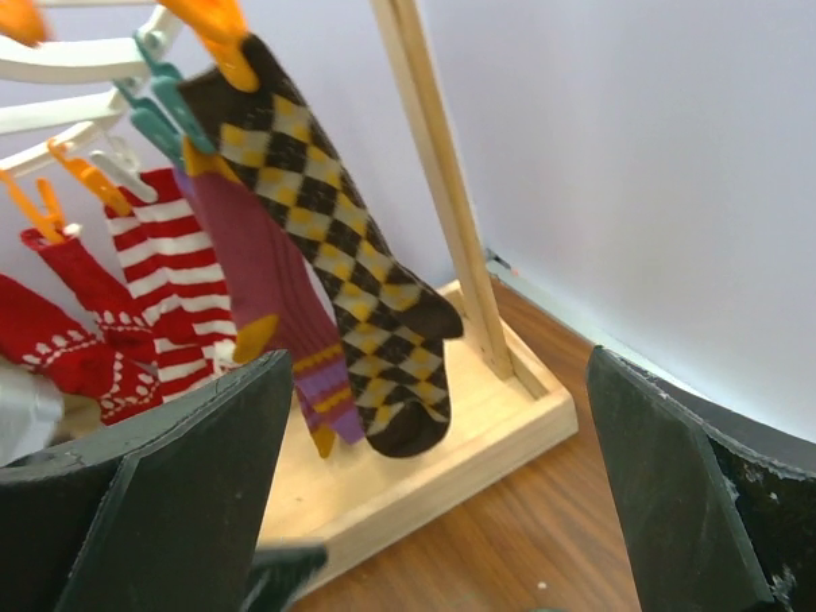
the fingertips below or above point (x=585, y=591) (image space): above
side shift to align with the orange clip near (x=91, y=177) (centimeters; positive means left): 27.4
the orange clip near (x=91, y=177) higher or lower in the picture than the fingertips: higher
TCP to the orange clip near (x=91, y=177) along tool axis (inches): 9.9
